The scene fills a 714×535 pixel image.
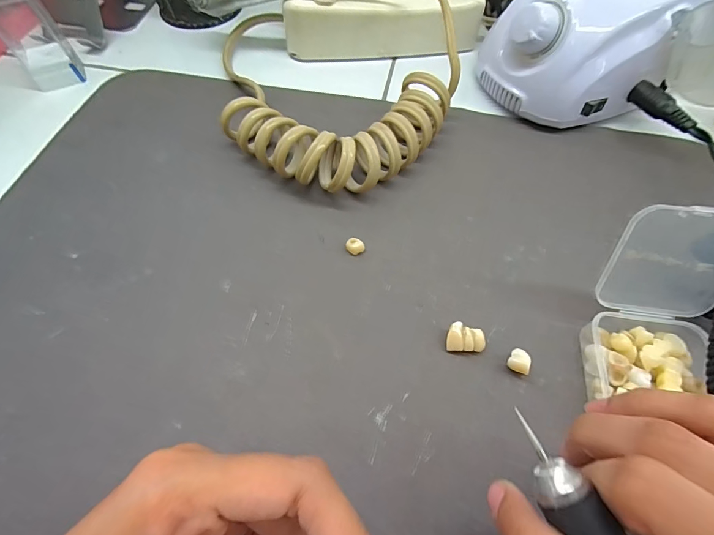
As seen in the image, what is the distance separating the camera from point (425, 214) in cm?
23.2

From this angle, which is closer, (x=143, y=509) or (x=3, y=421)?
(x=143, y=509)

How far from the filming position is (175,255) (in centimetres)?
21.9

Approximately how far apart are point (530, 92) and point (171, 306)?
0.906 feet

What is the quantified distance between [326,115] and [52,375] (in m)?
0.236

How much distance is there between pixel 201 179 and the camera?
250 millimetres

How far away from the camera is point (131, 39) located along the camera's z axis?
331 millimetres

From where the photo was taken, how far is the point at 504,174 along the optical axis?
0.251 metres

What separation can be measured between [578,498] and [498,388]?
0.084 metres

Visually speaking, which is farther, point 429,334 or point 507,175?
point 507,175

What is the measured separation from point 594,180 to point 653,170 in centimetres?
4.4

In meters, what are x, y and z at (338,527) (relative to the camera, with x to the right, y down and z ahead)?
(-0.005, 0.070, 0.099)

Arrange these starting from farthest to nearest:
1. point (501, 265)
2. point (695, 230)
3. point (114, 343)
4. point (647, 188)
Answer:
point (647, 188) > point (501, 265) > point (114, 343) > point (695, 230)

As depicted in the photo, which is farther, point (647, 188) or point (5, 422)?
point (647, 188)

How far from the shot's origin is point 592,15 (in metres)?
0.231

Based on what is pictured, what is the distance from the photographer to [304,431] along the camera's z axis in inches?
6.89

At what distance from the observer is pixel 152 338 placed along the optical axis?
0.196 metres

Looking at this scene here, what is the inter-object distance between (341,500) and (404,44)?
333 millimetres

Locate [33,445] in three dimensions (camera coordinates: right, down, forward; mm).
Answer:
(-150, 83, 170)

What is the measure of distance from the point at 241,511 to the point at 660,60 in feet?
1.140

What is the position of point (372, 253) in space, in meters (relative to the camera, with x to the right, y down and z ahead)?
(0.009, -0.009, 0.222)

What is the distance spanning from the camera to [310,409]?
18.0cm

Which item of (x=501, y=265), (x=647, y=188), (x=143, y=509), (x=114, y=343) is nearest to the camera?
(x=143, y=509)
